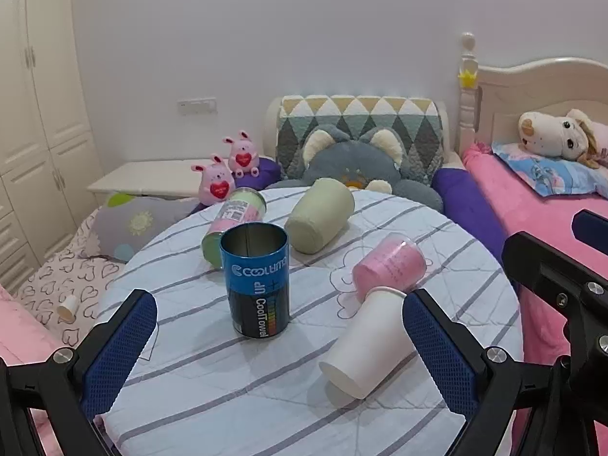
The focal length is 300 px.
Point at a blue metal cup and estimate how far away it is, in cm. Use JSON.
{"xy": [261, 292], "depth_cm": 25.6}
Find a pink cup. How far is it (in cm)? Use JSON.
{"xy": [395, 264], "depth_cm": 29.2}
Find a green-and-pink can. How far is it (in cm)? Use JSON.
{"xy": [245, 204], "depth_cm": 42.2}
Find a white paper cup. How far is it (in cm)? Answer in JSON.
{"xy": [374, 343], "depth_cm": 21.0}
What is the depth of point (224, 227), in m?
0.37
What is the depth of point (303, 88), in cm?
121.6
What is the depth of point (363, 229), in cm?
44.2
